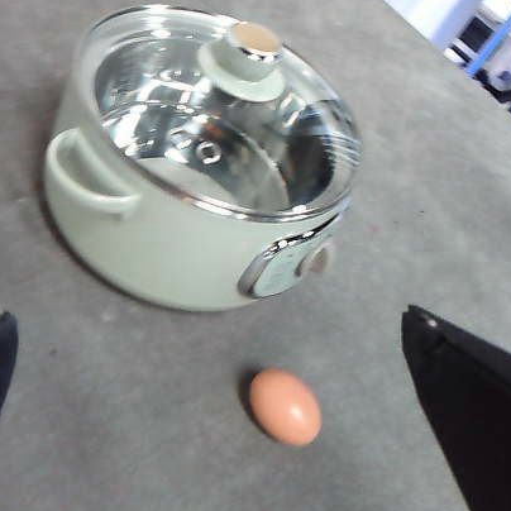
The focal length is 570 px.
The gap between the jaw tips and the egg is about 30.6 cm.
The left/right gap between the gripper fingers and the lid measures 0.6 cm right.
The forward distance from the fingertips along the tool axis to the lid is 42.4 cm.
